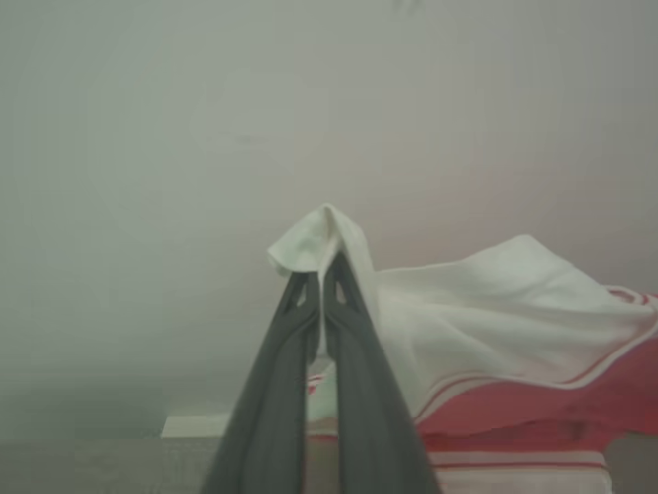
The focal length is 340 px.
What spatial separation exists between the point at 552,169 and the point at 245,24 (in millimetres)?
264

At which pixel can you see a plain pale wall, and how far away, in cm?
[104,136], 26.3 cm

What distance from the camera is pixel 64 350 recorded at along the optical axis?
0.384 meters

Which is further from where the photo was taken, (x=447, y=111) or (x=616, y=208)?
(x=616, y=208)

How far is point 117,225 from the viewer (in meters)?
0.302

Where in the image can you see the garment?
(581, 379)

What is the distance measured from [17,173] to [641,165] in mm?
532

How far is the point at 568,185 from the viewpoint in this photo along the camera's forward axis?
0.914 feet

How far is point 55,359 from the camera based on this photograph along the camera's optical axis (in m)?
0.392

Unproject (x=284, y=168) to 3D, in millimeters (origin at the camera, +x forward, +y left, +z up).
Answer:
(274, 37, 64)

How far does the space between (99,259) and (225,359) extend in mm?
166

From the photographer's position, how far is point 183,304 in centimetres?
34.6

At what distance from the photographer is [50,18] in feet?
0.728

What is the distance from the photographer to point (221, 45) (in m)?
0.230

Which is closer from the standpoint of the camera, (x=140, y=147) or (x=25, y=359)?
(x=140, y=147)

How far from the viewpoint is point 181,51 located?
232 millimetres

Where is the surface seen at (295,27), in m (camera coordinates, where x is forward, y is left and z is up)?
(0.224, 0.023, 0.151)

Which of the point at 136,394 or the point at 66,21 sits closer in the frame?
the point at 66,21
